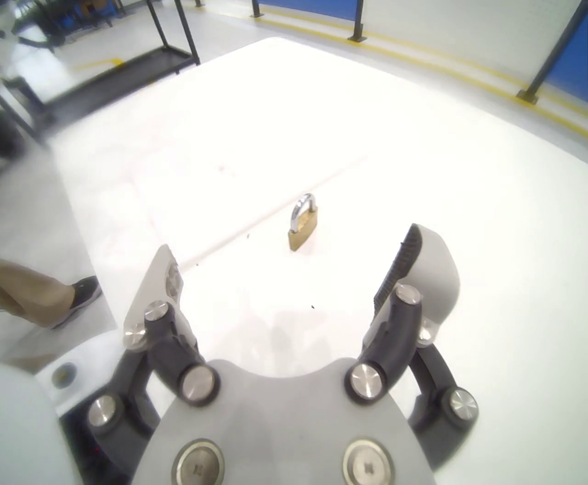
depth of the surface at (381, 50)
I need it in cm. approximately 176.2 cm
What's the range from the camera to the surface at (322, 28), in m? approximately 2.113 m
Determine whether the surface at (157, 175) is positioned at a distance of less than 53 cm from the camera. yep
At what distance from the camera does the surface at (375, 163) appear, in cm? approximately 30.4 cm
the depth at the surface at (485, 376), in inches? approximately 6.8 in
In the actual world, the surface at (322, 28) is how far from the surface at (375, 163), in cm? approximately 268.5 cm
